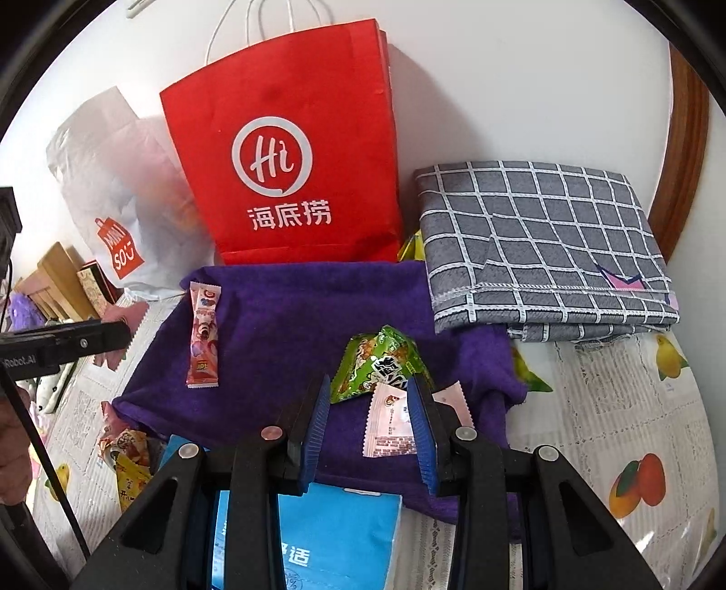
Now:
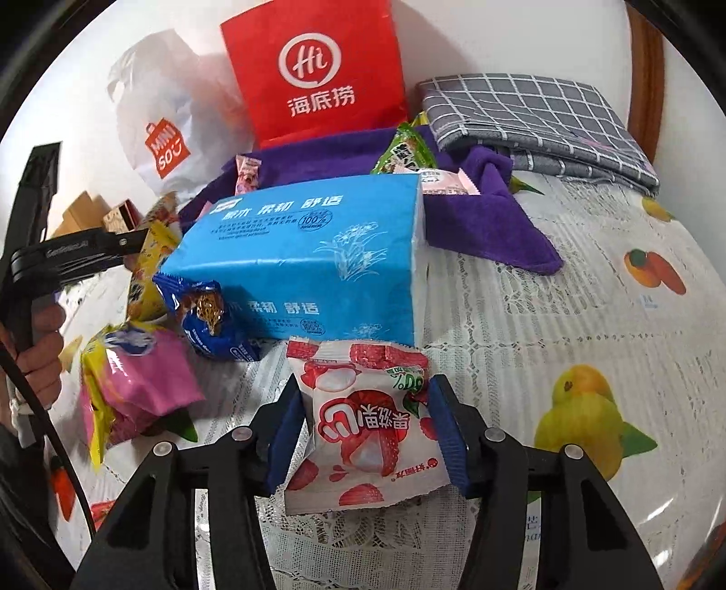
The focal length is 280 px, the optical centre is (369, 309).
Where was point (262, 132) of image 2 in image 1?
[221, 244]
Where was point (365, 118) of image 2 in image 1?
[344, 245]
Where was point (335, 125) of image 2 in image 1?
[307, 248]
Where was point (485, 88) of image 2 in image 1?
[500, 187]
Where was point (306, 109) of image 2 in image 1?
[271, 224]
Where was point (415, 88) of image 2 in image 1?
[412, 179]
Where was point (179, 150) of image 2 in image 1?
[132, 255]
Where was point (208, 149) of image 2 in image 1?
[165, 258]
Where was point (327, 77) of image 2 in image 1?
[295, 185]
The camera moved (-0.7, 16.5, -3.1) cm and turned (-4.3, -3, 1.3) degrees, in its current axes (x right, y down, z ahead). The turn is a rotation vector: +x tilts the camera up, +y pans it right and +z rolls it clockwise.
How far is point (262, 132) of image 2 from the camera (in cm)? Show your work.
Match in image 1: (221, 244)
Lens distortion: too large to triangulate
Estimated depth ≈ 33.8 cm
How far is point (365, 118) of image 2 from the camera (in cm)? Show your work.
Match in image 1: (344, 245)
Lens distortion: too large to triangulate
Estimated depth ≈ 31.1 cm
